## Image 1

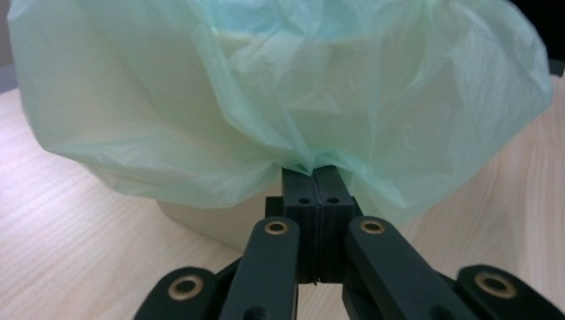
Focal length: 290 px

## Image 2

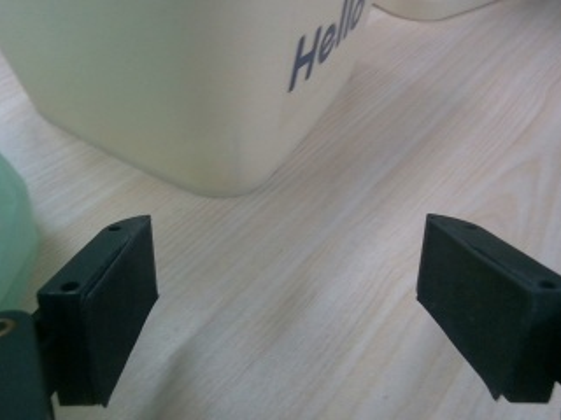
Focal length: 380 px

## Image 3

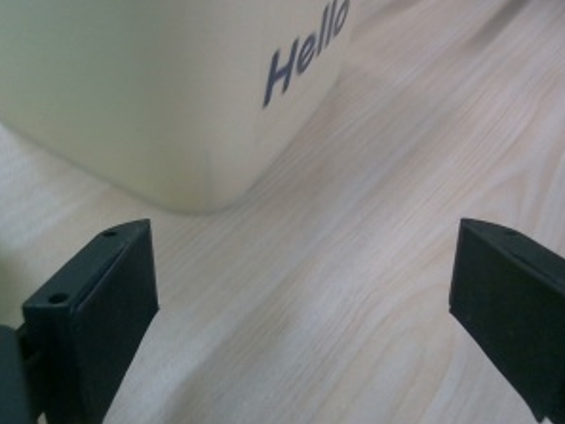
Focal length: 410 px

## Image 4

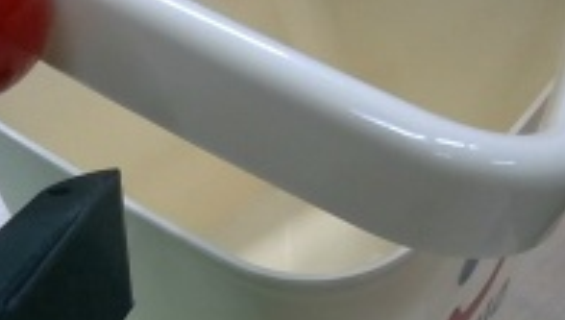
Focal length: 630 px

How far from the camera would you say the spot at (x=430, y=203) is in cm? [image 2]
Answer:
Looks like 17.1 cm.
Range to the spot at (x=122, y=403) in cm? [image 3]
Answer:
12.4 cm, roughly.
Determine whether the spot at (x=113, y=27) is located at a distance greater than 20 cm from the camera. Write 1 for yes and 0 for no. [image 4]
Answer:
0
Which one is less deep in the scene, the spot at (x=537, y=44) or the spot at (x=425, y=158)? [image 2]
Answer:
Looks like the spot at (x=425, y=158).
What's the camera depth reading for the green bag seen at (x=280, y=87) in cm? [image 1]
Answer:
Roughly 8.9 cm from the viewpoint.
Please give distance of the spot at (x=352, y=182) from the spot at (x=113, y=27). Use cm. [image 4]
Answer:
It comes to 4.3 cm.
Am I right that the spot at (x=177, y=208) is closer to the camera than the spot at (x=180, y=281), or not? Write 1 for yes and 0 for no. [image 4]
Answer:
0
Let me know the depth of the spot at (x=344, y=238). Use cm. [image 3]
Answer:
Depth: 16.8 cm.
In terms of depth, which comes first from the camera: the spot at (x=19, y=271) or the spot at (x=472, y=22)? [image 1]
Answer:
Looks like the spot at (x=472, y=22).
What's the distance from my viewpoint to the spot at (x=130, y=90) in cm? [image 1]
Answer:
That's 10.0 cm.
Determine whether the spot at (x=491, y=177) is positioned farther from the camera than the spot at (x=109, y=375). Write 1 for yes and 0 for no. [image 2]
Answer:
1
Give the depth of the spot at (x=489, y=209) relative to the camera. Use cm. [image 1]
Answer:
Around 21.7 cm.
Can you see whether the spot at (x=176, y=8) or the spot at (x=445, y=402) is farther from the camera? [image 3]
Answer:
The spot at (x=445, y=402) is farther.
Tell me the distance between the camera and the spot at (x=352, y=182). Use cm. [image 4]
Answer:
Estimated at 8.8 cm.
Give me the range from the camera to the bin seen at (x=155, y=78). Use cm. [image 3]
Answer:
11.5 cm.
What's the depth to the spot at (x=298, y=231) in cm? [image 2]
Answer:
15.7 cm from the camera.
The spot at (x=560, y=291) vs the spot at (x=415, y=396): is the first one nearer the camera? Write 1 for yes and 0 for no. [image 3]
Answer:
1
